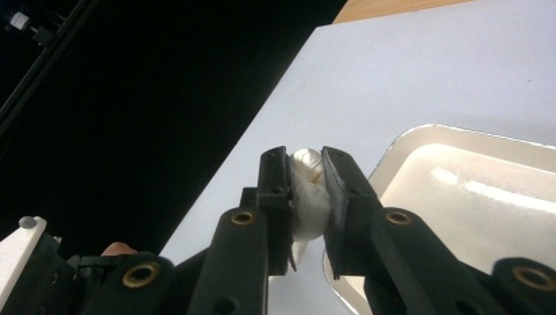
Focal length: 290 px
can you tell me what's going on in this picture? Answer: a black two-fingered gripper is pinching a small whitish object above a white surface, with a pale shallow tray off to the right.
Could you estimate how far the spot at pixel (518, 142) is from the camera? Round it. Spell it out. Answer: Eighteen centimetres.
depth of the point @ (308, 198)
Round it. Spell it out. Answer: Nine centimetres.
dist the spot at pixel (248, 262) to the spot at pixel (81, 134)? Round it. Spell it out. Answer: One hundred five centimetres.
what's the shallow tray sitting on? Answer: a white surface
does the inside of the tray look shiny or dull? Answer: it looks shiny, with bright streaks of light reflecting off it.
